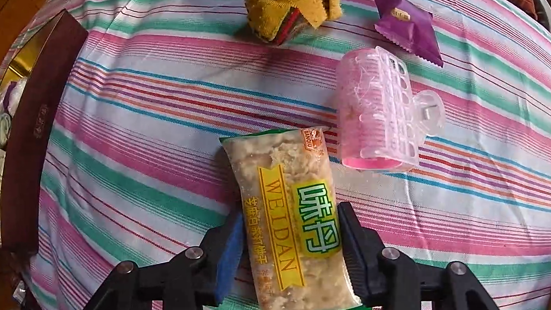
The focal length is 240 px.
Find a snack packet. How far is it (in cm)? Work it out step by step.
Pixel: (282, 169)
Endpoints: (246, 232), (336, 213)
Span in the image = √((336 - 246)² + (232 - 213)²) = 92 px
Physical span ≈ 4.2 cm
Depth = focal length × physical span / span in the image = 240 × 4.2 / 92 = 11.0 cm
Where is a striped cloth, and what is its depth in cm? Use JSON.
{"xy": [136, 176], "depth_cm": 13.4}
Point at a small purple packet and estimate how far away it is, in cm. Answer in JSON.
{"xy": [405, 24], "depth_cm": 13.3}
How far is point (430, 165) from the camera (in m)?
0.131
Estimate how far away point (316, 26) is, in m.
0.151
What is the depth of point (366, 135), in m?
0.106
